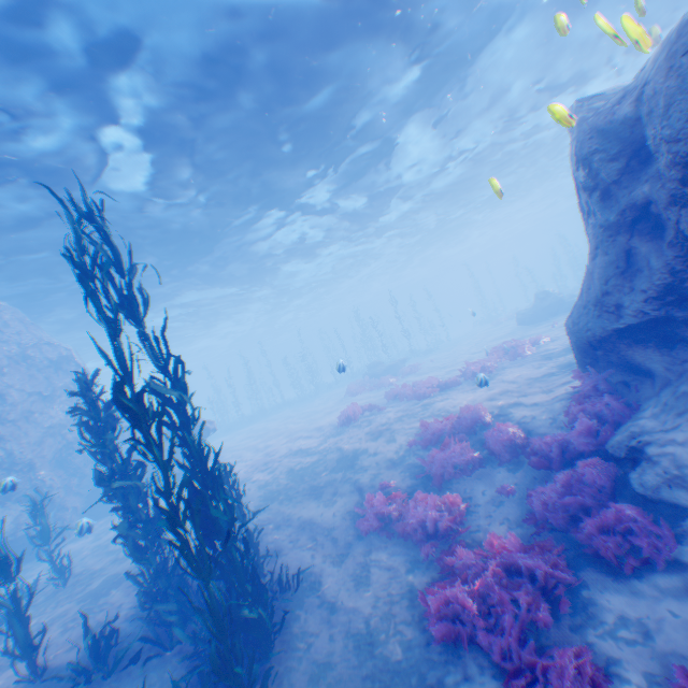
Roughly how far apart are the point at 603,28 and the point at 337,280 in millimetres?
42343

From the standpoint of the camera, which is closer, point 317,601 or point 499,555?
point 499,555

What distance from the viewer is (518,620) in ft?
16.3

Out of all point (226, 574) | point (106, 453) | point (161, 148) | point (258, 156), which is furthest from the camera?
point (258, 156)

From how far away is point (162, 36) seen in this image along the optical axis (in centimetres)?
887

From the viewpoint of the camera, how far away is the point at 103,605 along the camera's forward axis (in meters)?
8.32

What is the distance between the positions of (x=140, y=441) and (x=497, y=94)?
2142 cm

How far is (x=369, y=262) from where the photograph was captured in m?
43.2

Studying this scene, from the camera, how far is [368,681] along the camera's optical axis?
5.37 m

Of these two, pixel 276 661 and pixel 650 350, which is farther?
pixel 650 350

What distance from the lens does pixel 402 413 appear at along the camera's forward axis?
593 inches

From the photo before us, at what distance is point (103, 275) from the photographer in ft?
19.8

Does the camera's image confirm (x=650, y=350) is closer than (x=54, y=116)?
Yes

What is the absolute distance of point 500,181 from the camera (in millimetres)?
31141

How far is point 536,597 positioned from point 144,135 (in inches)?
630

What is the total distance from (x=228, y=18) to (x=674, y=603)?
49.0ft

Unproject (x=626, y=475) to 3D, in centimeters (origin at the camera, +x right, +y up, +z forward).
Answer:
(501, -234, 611)

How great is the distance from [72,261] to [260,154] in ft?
38.5

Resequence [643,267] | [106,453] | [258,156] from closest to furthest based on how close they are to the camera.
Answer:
[643,267] < [106,453] < [258,156]

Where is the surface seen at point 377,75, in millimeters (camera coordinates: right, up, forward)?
(1283, 10160, 13031)

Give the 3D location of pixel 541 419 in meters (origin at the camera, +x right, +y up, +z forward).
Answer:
(5.29, -2.03, 9.23)

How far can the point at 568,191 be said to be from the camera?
4697 centimetres

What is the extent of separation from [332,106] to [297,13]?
4.23 meters
